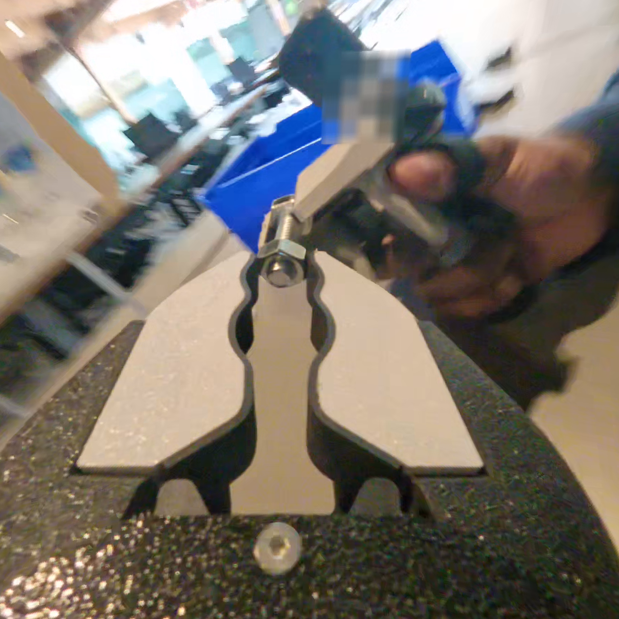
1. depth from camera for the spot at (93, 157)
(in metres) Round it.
0.39 metres.
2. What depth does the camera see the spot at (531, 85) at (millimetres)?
469 millimetres.
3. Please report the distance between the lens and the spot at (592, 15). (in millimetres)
550 millimetres.
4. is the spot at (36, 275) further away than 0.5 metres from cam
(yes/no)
No.
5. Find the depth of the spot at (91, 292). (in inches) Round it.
82 inches.
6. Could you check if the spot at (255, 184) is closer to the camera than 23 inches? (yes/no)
Yes.
